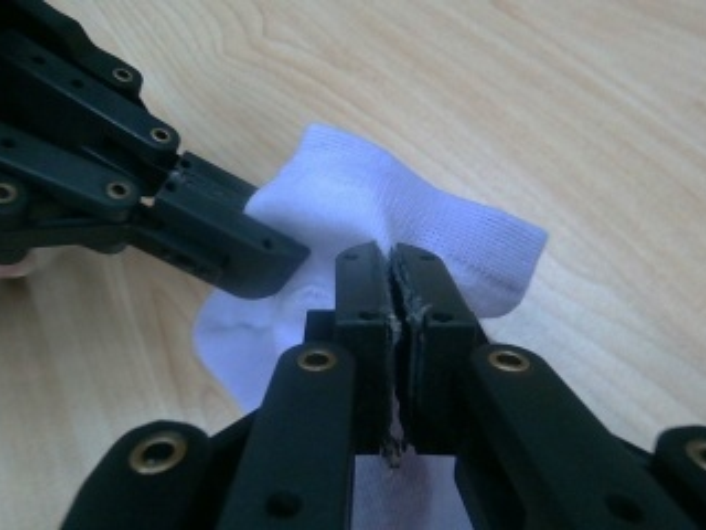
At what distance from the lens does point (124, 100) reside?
0.412 feet

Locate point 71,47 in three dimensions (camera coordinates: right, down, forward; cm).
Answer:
(-7.5, -5.8, 12.4)

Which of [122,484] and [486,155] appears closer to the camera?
[122,484]

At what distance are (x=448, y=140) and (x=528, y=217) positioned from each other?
51mm

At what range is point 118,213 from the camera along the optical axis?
108 mm

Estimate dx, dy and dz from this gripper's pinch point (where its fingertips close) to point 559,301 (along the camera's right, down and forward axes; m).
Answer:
(0.065, 0.004, 0.052)

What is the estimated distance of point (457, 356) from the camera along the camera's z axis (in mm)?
75

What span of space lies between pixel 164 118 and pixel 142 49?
72 millimetres

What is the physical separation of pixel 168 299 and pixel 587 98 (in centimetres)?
19.8

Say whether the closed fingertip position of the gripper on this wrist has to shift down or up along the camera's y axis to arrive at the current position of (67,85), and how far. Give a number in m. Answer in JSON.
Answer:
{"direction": "up", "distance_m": 0.054}

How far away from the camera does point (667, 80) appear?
212 millimetres

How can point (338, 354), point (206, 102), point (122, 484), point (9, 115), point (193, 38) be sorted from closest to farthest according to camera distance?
point (122, 484) < point (338, 354) < point (9, 115) < point (206, 102) < point (193, 38)

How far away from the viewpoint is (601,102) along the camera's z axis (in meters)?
0.210

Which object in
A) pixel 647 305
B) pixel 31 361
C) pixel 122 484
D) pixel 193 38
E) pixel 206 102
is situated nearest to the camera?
pixel 122 484

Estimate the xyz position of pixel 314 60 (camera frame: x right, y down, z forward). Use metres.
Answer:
(-0.021, -0.109, 0.255)

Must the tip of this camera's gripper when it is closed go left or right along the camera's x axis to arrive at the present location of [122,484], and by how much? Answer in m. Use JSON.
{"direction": "left", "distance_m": 0.031}

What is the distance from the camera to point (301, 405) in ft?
0.203

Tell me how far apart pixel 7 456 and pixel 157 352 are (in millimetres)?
60

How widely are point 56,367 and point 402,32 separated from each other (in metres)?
0.229

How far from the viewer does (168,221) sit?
0.118 metres

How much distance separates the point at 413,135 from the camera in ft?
0.706

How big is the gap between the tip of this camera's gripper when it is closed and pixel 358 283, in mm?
28

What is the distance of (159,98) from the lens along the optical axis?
0.257 meters

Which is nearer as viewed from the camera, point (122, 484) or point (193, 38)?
point (122, 484)

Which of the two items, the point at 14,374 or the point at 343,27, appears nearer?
the point at 14,374

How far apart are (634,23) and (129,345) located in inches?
10.66

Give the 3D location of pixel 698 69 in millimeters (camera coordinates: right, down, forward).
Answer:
(150, -85, 212)
